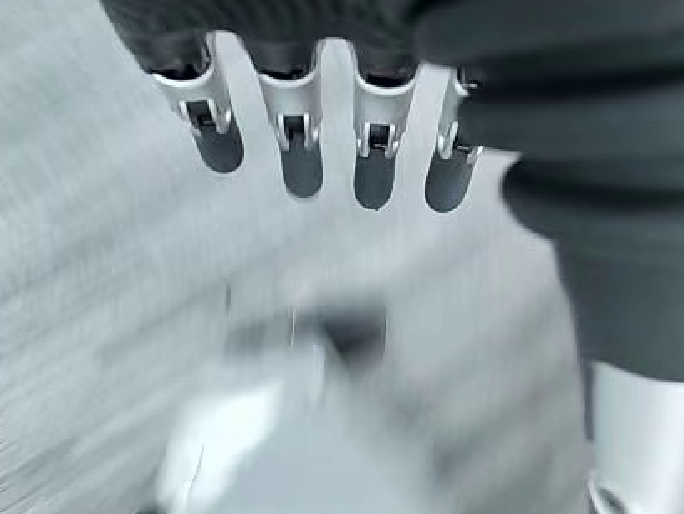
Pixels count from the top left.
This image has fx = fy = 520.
From where the camera stands, is the spot at pixel (158, 380) or the spot at pixel (467, 113) closer?
1. the spot at pixel (467, 113)
2. the spot at pixel (158, 380)
Answer: 1
From where the camera stands, is the spot at pixel (338, 81) or the spot at pixel (14, 400) closer?
1. the spot at pixel (14, 400)
2. the spot at pixel (338, 81)
Answer: 1
is the camera less than 80 centimeters away from the spot at pixel (245, 241)
1. Yes
2. No
Answer: 1
